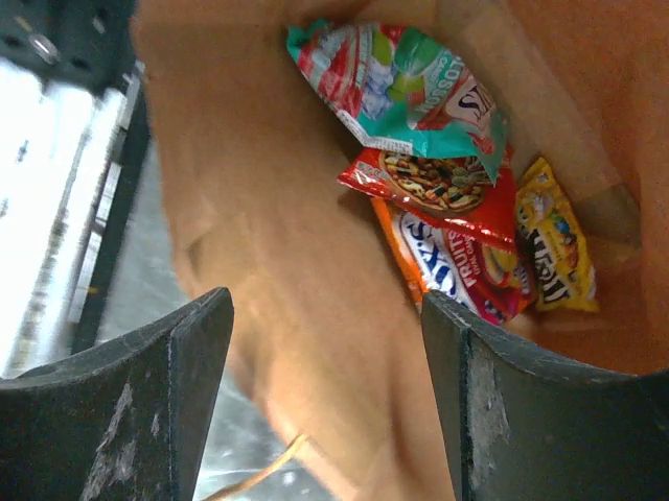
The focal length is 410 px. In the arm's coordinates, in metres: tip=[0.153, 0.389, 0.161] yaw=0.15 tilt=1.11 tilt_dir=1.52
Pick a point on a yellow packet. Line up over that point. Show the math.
Yellow packet: pixel (559, 239)
Where the gripper would land: (257, 309)
Gap right in the image: about 0.223 m
Gap up in the image: about 0.055 m
Image right, in the arm's axes = (cos(yaw), sin(yaw)) = (cos(0.15), sin(0.15)) = (0.989, 0.149)
Image up, in the arm's axes = (-sin(yaw), cos(yaw)) = (-0.149, 0.989)
Move = gap right * image right + gap up * image up = 0.223 * (0.989, 0.149) + 0.055 * (-0.149, 0.989) = (0.212, 0.088) m
Goal = tip + move = (0.153, 0.389) + (0.212, 0.088) = (0.365, 0.477) m
Length of the move = sqrt(0.212^2 + 0.088^2) = 0.230 m
Lined up before moving (within 0.02 m)? 0.230 >= 0.02, so no
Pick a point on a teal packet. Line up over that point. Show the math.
Teal packet: pixel (408, 89)
Where the gripper would land: (257, 309)
Gap right in the image: about 0.081 m
Gap up in the image: about 0.147 m
Image right, in the arm's axes = (cos(yaw), sin(yaw)) = (cos(0.15), sin(0.15)) = (0.989, 0.149)
Image up, in the arm's axes = (-sin(yaw), cos(yaw)) = (-0.149, 0.989)
Move = gap right * image right + gap up * image up = 0.081 * (0.989, 0.149) + 0.147 * (-0.149, 0.989) = (0.058, 0.157) m
Goal = tip + move = (0.153, 0.389) + (0.058, 0.157) = (0.211, 0.546) m
Length of the move = sqrt(0.058^2 + 0.157^2) = 0.167 m
Lined up before moving (within 0.02 m)? 0.167 >= 0.02, so no
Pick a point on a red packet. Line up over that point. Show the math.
Red packet: pixel (439, 183)
Where the gripper would land: (257, 309)
Gap right in the image: about 0.109 m
Gap up in the image: about 0.086 m
Image right, in the arm's axes = (cos(yaw), sin(yaw)) = (cos(0.15), sin(0.15)) = (0.989, 0.149)
Image up, in the arm's axes = (-sin(yaw), cos(yaw)) = (-0.149, 0.989)
Move = gap right * image right + gap up * image up = 0.109 * (0.989, 0.149) + 0.086 * (-0.149, 0.989) = (0.095, 0.101) m
Goal = tip + move = (0.153, 0.389) + (0.095, 0.101) = (0.248, 0.490) m
Length of the move = sqrt(0.095^2 + 0.101^2) = 0.139 m
Lined up before moving (within 0.02 m)? 0.139 >= 0.02, so no
